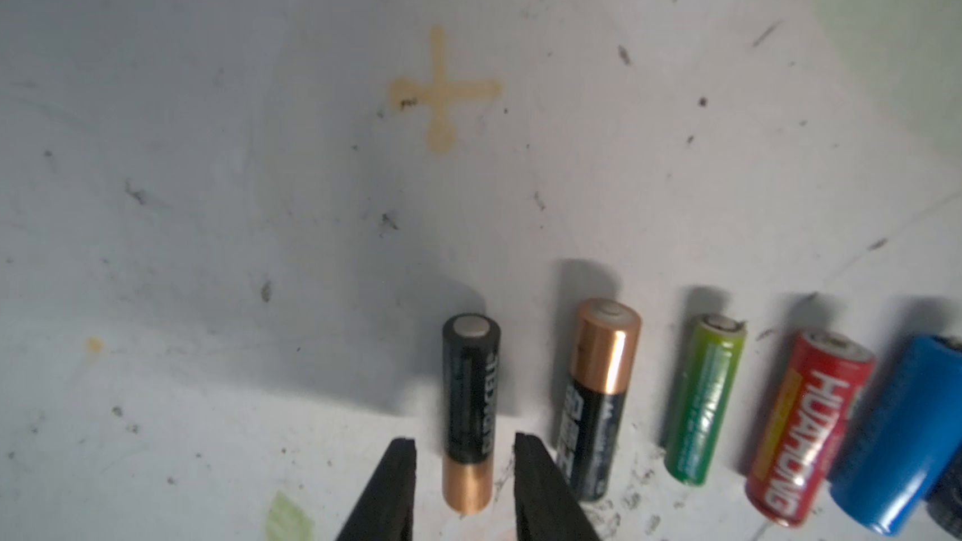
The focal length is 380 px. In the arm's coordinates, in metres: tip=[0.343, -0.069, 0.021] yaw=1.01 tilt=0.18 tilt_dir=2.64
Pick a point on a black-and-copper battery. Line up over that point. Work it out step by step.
Black-and-copper battery: pixel (468, 410)
Going straight down, the gripper lands at: (465, 437)
Error right in the image ≈ 0.001 m
Error up in the image ≈ 0.010 m
Image right, in the arm's axes = (cos(yaw), sin(yaw)) = (cos(1.01), sin(1.01)) = (0.532, 0.847)
Image up, in the arm's axes = (-sin(yaw), cos(yaw)) = (-0.847, 0.532)
Move = error right * image right + error up * image up = 0.001 * (0.532, 0.847) + 0.010 * (-0.847, 0.532) = (-0.008, 0.006) m
Goal = tip + move = (0.343, -0.069) + (-0.008, 0.006) = (0.335, -0.063) m
Distance to move = sqrt((-0.008)^2 + 0.006^2) = 0.010 m
Lined up already (within 0.02 m)? 0.010 < 0.02, so yes
